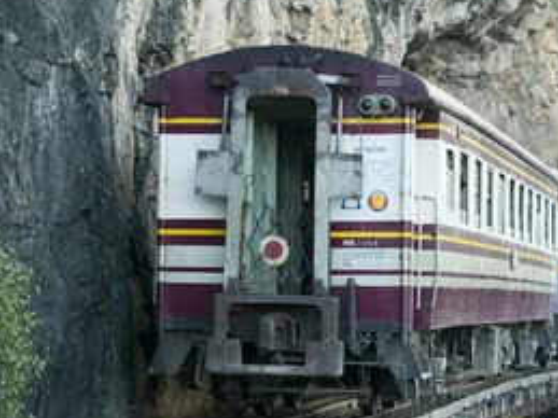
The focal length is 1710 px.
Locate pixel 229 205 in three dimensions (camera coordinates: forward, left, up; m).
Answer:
(14.21, 0.41, 0.03)

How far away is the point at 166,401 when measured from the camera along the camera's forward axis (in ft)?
57.2

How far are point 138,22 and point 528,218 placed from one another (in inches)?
203

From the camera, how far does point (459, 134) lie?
15299mm

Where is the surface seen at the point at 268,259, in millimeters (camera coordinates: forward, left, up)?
(14265, 89, -423)

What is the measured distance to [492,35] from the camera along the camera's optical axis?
3741 centimetres

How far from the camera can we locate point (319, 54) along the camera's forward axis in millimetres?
14370

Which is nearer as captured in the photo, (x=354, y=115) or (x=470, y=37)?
(x=354, y=115)

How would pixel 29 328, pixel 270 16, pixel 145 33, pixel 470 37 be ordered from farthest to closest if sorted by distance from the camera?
pixel 470 37, pixel 270 16, pixel 145 33, pixel 29 328

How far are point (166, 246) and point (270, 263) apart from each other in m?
0.98

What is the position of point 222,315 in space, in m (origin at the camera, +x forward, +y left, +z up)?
(14.11, 0.46, -0.88)

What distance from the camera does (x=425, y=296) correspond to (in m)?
14.6

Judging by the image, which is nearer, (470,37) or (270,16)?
(270,16)

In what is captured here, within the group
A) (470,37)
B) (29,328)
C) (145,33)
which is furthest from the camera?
(470,37)

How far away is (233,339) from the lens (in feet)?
46.3

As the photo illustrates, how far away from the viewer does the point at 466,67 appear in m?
36.0

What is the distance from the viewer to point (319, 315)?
557 inches

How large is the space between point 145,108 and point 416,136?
435 cm

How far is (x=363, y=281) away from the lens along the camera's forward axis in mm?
14339

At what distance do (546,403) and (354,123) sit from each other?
7425 mm

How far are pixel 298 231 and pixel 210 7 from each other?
5949 mm

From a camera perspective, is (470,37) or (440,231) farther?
(470,37)

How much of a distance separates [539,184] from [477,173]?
4.88 meters
